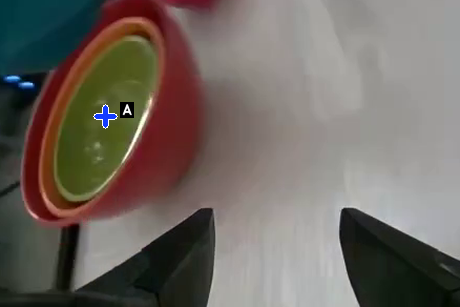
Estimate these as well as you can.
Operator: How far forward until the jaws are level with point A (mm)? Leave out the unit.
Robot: 267
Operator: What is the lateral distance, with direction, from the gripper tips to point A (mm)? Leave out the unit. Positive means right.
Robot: -163
